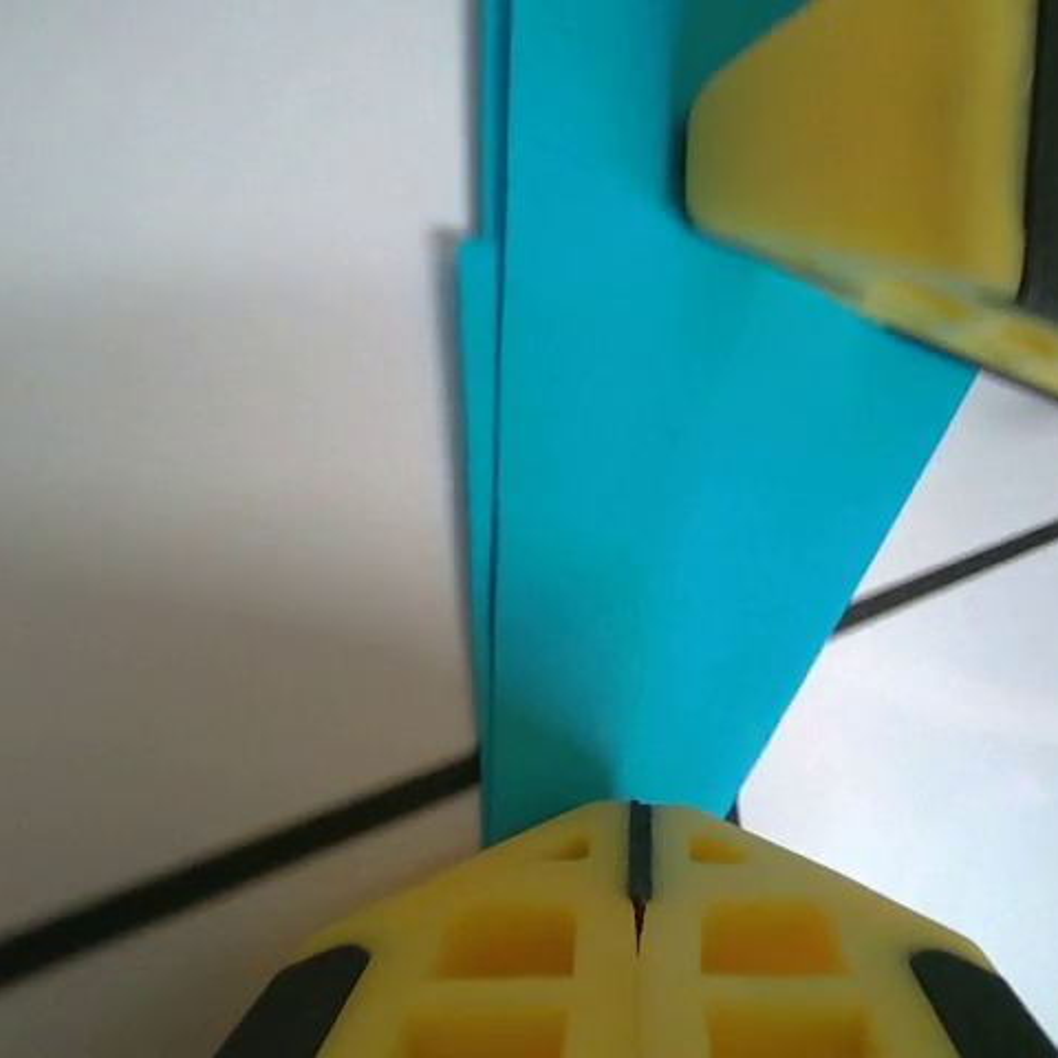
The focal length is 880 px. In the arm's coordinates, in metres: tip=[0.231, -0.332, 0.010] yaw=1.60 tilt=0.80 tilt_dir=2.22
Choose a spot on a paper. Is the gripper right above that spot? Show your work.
Paper: pixel (675, 554)
Going straight down, the gripper lands at: (611, 838)
Offset right in the image ≈ 0.008 m
Offset up in the image ≈ 0.032 m
Image right, in the arm's axes = (cos(yaw), sin(yaw)) = (cos(1.60), sin(1.60)) = (-0.029, 1.000)
Image up, in the arm's axes = (-sin(yaw), cos(yaw)) = (-1.000, -0.029)
Move = offset right * image right + offset up * image up = 0.008 * (-0.029, 1.000) + 0.032 * (-1.000, -0.029) = (-0.032, 0.007) m
Goal = tip + move = (0.231, -0.332) + (-0.032, 0.007) = (0.199, -0.325) m
Distance to move = sqrt((-0.032)^2 + 0.007^2) = 0.033 m
Lined up (within 0.02 m)? 0.033 >= 0.02, so no
